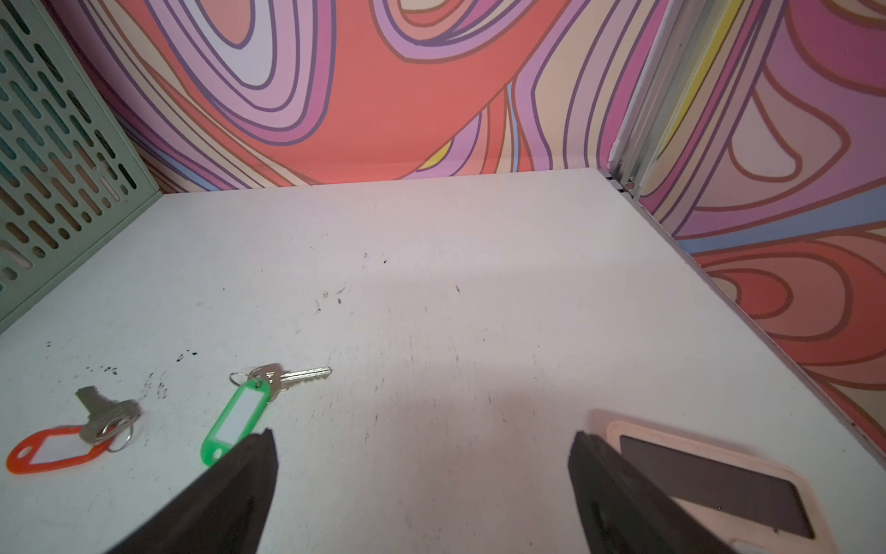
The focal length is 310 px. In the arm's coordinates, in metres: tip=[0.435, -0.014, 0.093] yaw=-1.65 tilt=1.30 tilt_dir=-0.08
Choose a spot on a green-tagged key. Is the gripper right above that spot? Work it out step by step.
Green-tagged key: pixel (241, 414)
Spot straight below the gripper: (430, 525)
Error right in the image ≈ -0.115 m
Error up in the image ≈ 0.051 m
Image right, in the arm's axes = (cos(yaw), sin(yaw)) = (cos(-1.65), sin(-1.65)) = (-0.079, -0.997)
Image up, in the arm's axes = (-sin(yaw), cos(yaw)) = (0.997, -0.079)
Move = error right × image right + error up × image up = -0.115 × (-0.079, -0.997) + 0.051 × (0.997, -0.079) = (0.060, 0.111) m
Goal = tip + move = (0.435, -0.014) + (0.060, 0.111) = (0.495, 0.097) m
Distance to move = √(0.060² + 0.111²) = 0.126 m
Lined up (within 0.02 m)? 0.126 ≥ 0.02, so no
